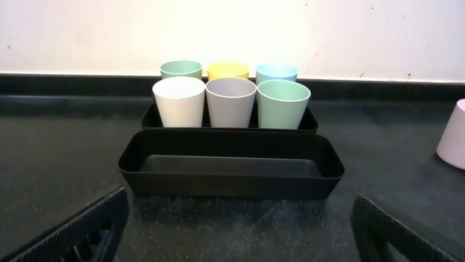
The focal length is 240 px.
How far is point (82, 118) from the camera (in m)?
0.426
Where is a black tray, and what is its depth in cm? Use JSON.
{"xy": [179, 162], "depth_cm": 33.4}
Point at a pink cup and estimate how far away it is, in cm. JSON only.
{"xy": [451, 148], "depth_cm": 34.1}
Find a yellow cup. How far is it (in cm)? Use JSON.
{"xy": [221, 69], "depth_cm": 43.0}
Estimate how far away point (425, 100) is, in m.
0.496
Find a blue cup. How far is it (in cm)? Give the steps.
Location: (280, 70)
Endpoints: (255, 75), (297, 70)
Span in pixels = √((297 - 255)² + (75 - 70)²) = 42 px
Real span ≈ 7.4 cm
Distance = focal length · real span / span in pixels = 240 · 7.4 / 42 = 42.3 cm
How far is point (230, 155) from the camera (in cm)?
34.5
